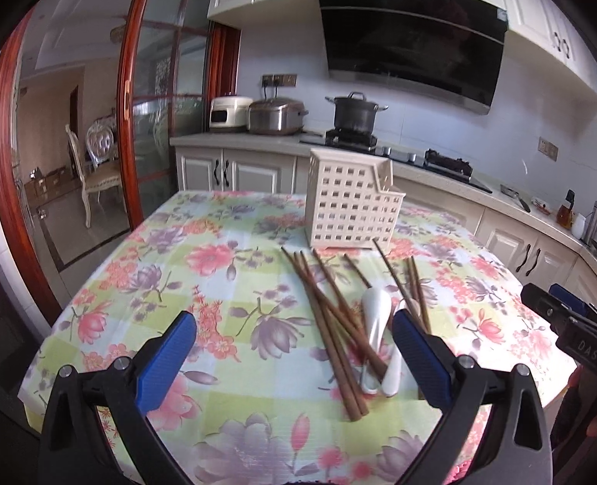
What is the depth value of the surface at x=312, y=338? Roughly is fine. The surface at x=312, y=338 sits about 23 centimeters away.
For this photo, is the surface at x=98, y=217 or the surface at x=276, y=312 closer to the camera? Pretty sure it's the surface at x=276, y=312.
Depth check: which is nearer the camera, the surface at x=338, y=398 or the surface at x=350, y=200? The surface at x=338, y=398, I think.
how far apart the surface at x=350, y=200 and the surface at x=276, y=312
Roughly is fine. I get 19 centimeters.
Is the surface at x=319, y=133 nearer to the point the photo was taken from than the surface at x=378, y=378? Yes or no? no
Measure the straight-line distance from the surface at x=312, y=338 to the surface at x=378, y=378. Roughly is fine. Close to 8 centimeters.
